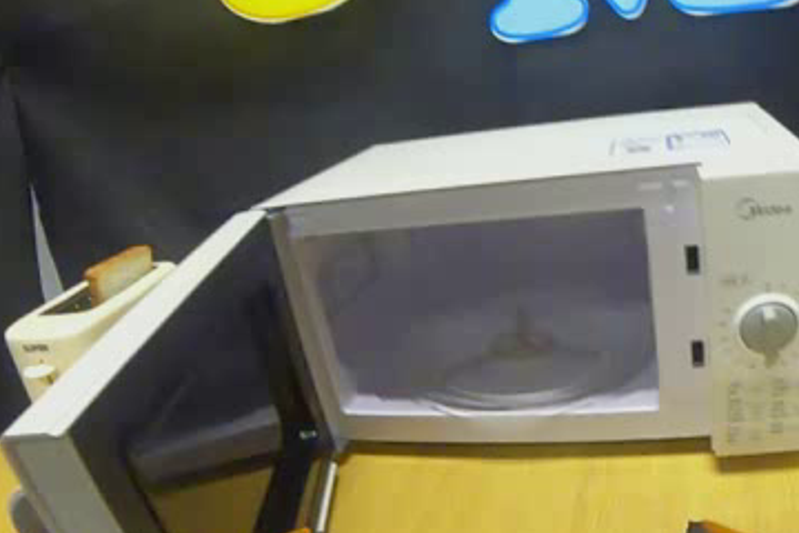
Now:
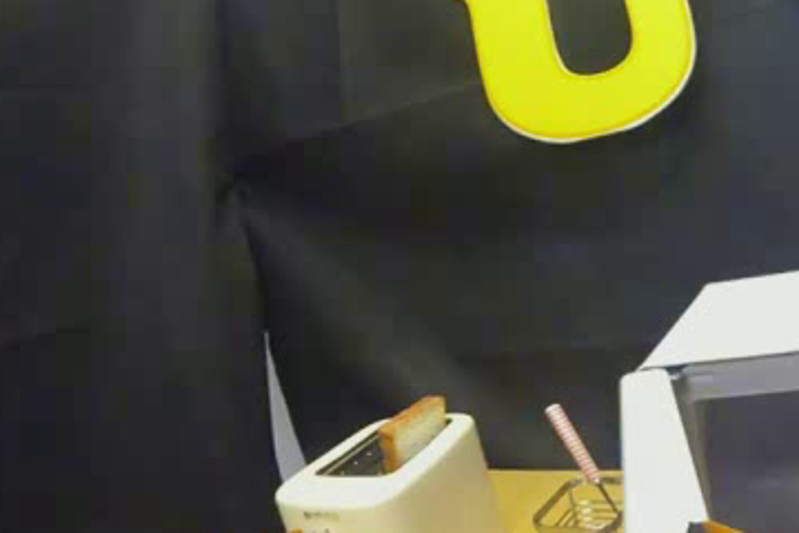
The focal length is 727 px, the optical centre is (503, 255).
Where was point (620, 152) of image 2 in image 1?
[320, 32]
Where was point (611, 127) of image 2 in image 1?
[310, 10]
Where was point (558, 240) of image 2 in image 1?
[263, 113]
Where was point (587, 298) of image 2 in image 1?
[291, 163]
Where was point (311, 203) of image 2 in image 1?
[67, 84]
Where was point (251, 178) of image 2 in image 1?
[21, 62]
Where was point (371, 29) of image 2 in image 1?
out of view
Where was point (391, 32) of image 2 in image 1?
out of view
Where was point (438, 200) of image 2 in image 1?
[168, 79]
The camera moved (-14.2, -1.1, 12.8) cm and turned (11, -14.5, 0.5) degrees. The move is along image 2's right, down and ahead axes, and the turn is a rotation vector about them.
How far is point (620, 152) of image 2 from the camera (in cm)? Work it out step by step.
In image 1: (320, 32)
Lens distortion: too large to triangulate
Depth: about 81.0 cm
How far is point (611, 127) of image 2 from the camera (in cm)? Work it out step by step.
In image 1: (310, 10)
Lens distortion: too large to triangulate
Depth: about 81.2 cm
